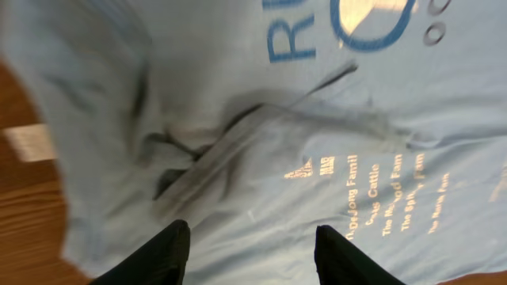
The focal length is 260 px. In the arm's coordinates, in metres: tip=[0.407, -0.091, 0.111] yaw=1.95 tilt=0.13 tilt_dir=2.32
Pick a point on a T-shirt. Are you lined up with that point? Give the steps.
T-shirt: pixel (143, 71)
Where the gripper would land: (237, 132)
Gap right in the picture ≈ -0.060 m
Gap up in the picture ≈ 0.044 m
Picture right, in the arm's axes = (cos(yaw), sin(yaw)) = (cos(1.95), sin(1.95)) = (-0.370, 0.929)
Picture up, in the arm's axes = (-sin(yaw), cos(yaw)) = (-0.929, -0.370)
Move = gap right * picture right + gap up * picture up = -0.060 * (-0.370, 0.929) + 0.044 * (-0.929, -0.370) = (-0.019, -0.072) m
New position = tip + move = (0.407, -0.091) + (-0.019, -0.072) = (0.388, -0.163) m
Distance to move = sqrt((-0.019)^2 + (-0.072)^2) = 0.074 m
Lined up (within 0.02 m)? 0.074 >= 0.02, so no
